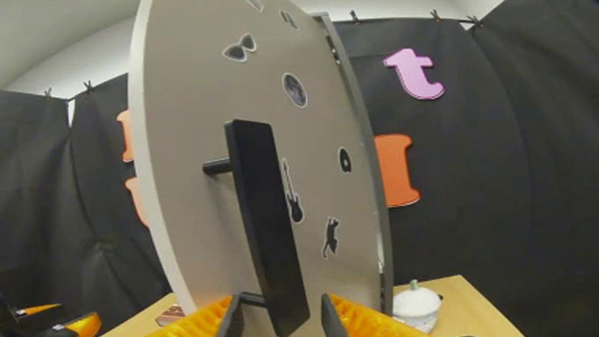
(1) distance from camera to the point at [453, 81] (centimetres)?
Solution: ~86.1 centimeters
(2) depth of the point at [124, 282]
[centimetres]
Solution: ~91.7 centimeters
(3) the depth at the point at [127, 163] (centimetres)?
Solution: ~95.8 centimeters
(4) Estimate the distance that separates the point at [98, 178] and the point at [453, 81]. [centimetres]
Solution: ~154.7 centimeters
(5) The point at [61, 216] is how far from the point at [124, 282] (centimetres)?
Solution: ~48.0 centimeters
(6) If I'm looking through this camera, how far away is the point at [405, 106] (centimetres)?
Solution: ~91.2 centimeters
(7) In the actual world, the point at [71, 101] is how far from the point at [127, 163] (centimetres)?
Solution: ~52.7 centimeters
(8) What distance separates the point at [98, 178] from the camera (centimetres)?
Solution: ~90.4 centimeters
